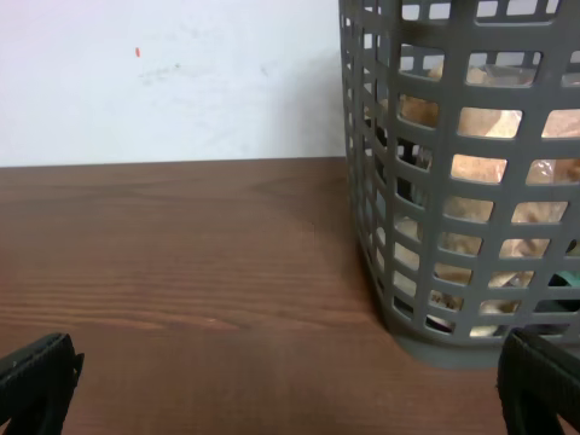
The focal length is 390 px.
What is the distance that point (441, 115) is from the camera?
181mm

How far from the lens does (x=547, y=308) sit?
249 millimetres

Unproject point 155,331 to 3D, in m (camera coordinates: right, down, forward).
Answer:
(-0.113, 0.095, 0.320)

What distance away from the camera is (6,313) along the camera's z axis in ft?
1.103

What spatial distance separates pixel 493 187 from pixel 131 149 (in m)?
0.558

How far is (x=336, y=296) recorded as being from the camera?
1.170 ft

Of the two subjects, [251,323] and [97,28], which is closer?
[251,323]

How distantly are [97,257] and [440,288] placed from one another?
0.340m

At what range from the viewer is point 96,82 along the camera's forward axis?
557mm

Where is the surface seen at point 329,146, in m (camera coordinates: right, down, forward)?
(0.060, -0.111, 0.624)

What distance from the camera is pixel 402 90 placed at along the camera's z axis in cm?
19.2

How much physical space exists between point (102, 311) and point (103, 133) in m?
0.361

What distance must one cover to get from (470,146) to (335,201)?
32.8cm

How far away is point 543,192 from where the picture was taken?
0.191 m

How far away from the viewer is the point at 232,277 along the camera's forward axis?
37.9 cm

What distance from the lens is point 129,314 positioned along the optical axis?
336 millimetres

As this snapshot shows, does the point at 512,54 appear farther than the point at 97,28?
No

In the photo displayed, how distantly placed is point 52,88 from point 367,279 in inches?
20.86

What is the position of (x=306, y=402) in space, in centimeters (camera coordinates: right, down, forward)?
(1.1, 12.7, 26.8)

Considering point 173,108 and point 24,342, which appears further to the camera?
point 173,108

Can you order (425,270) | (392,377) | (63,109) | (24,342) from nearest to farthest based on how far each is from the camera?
(425,270), (392,377), (24,342), (63,109)

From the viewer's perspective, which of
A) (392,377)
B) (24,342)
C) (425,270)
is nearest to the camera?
(425,270)

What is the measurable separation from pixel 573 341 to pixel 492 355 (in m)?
0.049
